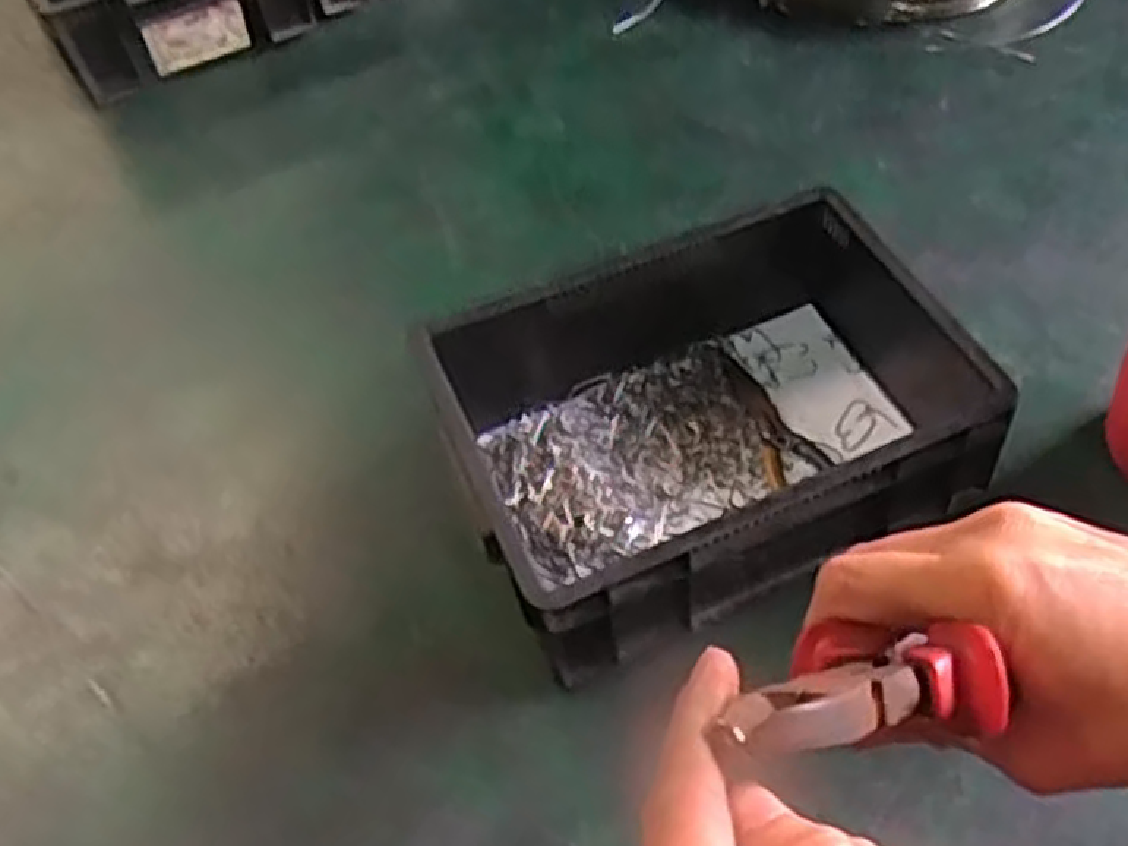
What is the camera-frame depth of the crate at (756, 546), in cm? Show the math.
Edge pixels: (486, 554), (967, 332)
Physical size parallel to the image plane ≈ 37.2 cm
Size in pixels = √((967 - 486)² + (554 - 332)²) = 530 px
Focal length ≈ 1120 px
Depth = focal length · physical size / size in pixels = 1120 · 37.2 / 530 = 78.6 cm
